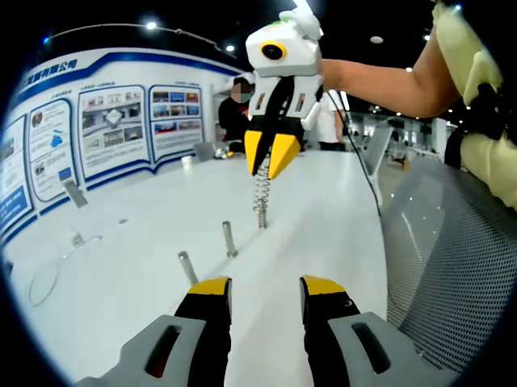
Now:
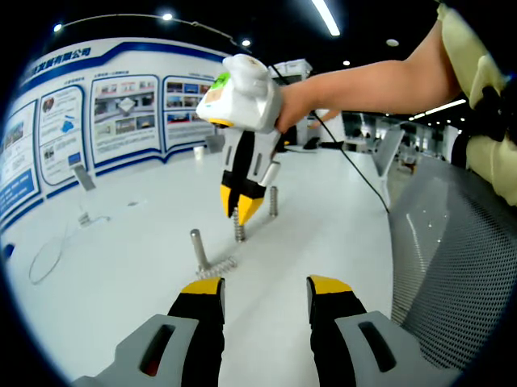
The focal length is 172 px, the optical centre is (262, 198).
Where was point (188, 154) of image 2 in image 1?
[177, 164]
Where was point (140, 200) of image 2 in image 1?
[131, 217]
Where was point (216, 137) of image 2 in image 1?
[204, 144]
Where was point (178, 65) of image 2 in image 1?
[164, 74]
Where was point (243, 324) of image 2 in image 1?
[240, 341]
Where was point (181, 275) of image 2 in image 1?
[175, 294]
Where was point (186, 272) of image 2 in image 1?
[180, 292]
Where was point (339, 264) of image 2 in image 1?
[333, 274]
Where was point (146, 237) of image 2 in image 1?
[139, 256]
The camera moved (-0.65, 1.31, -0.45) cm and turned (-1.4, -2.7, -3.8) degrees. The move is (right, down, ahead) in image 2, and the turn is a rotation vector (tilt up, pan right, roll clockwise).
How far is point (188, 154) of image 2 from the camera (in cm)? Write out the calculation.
Same point in image 1: (177, 164)
Lens distortion: too large to triangulate
Depth by eye ≈ 229.2 cm
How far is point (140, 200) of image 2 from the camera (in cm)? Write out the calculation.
Same point in image 1: (131, 217)
Lens distortion: too large to triangulate
Depth by eye ≈ 42.2 cm
